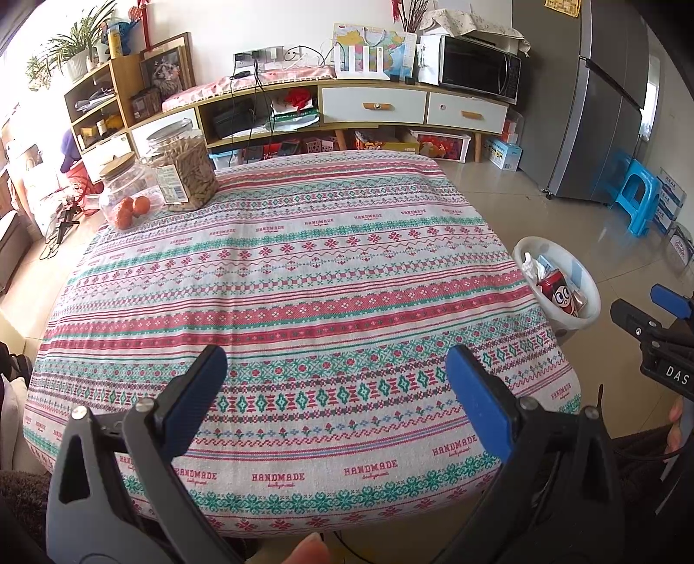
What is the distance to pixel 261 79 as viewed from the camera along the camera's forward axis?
88.5cm

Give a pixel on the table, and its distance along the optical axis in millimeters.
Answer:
[303,278], 302 millimeters

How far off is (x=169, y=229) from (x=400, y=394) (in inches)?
16.15

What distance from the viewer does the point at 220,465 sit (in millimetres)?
158

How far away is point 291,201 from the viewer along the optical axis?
411mm

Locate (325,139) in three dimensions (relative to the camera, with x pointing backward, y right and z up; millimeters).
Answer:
(-1178, -47, 645)

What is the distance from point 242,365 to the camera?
0.751 feet

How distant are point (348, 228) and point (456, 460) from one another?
0.303 m

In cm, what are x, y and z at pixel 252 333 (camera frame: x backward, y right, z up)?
(-25.3, -8.3, -6.0)

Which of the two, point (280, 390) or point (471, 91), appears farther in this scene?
point (471, 91)

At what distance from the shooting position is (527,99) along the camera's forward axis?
0.937 meters

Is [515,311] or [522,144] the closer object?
[515,311]

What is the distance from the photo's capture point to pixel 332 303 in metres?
0.278

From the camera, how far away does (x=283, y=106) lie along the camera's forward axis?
1020 millimetres

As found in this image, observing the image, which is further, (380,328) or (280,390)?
(380,328)

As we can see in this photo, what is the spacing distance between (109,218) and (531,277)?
2.327 feet

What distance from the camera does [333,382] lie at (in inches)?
8.60

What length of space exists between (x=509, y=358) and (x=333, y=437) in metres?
0.185
